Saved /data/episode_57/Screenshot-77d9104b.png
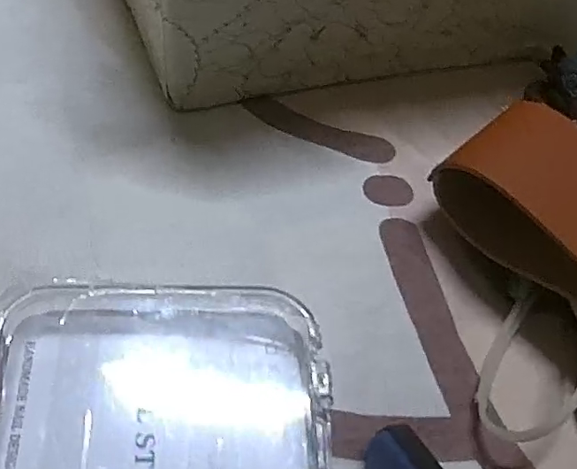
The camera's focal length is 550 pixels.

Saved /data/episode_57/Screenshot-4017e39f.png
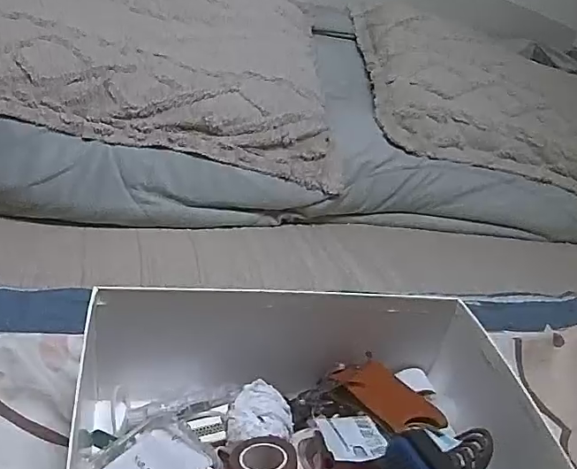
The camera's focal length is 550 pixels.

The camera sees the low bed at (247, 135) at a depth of 0.77 metres.
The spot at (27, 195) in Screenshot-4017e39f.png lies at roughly 0.64 metres from the camera.
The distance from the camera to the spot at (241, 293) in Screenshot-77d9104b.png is 0.13 metres.
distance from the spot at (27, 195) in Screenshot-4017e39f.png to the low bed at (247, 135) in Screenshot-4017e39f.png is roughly 0.32 metres
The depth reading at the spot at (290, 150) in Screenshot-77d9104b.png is 0.16 metres.
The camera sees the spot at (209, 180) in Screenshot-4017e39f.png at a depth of 0.74 metres.
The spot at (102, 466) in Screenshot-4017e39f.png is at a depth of 0.32 metres.
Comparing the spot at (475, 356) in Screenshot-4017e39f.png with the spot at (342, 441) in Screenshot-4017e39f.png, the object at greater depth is the spot at (475, 356) in Screenshot-4017e39f.png.
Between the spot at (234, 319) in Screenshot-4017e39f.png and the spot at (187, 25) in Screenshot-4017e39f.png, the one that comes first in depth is the spot at (234, 319) in Screenshot-4017e39f.png.
